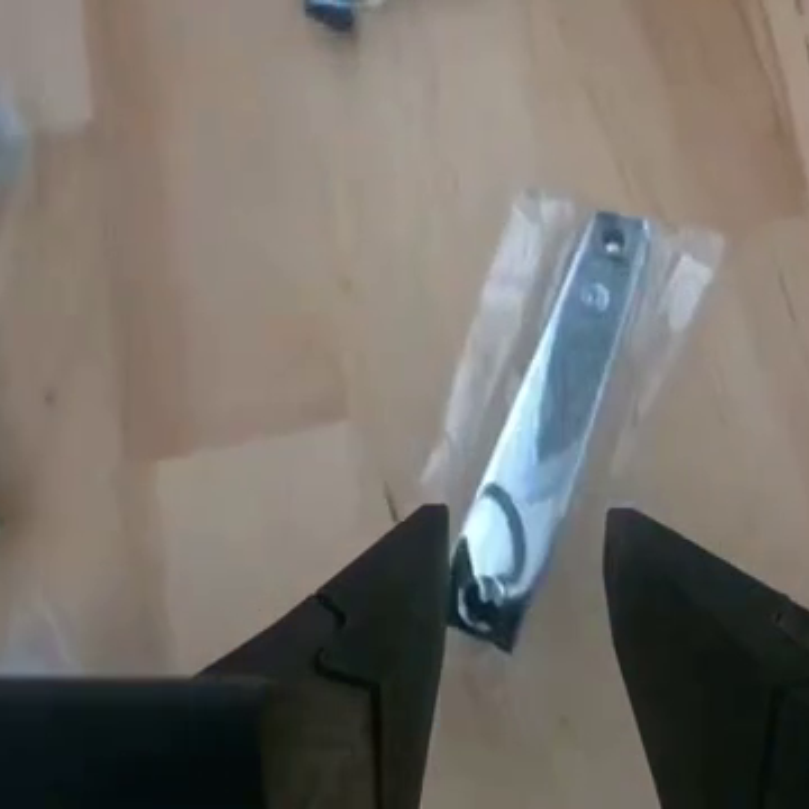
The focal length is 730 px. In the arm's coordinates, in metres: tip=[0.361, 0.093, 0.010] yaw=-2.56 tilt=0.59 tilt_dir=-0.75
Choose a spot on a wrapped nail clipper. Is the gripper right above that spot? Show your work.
Wrapped nail clipper: pixel (549, 398)
Going straight down, the gripper lands at: (544, 535)
Gap right in the image ≈ 0.002 m
Gap up in the image ≈ 0.023 m
Image right, in the arm's axes = (cos(yaw), sin(yaw)) = (cos(-2.56), sin(-2.56)) = (-0.836, -0.549)
Image up, in the arm's axes = (-sin(yaw), cos(yaw)) = (0.549, -0.836)
Move = gap right × image right + gap up × image up = 0.002 × (-0.836, -0.549) + 0.023 × (0.549, -0.836) = (0.011, -0.020) m
New position = tip + move = (0.361, 0.093) + (0.011, -0.020) = (0.372, 0.073) m
Length of the move = √(0.011² + (-0.020)²) = 0.023 m
Lined up (within 0.02 m)? 0.023 ≥ 0.02, so no
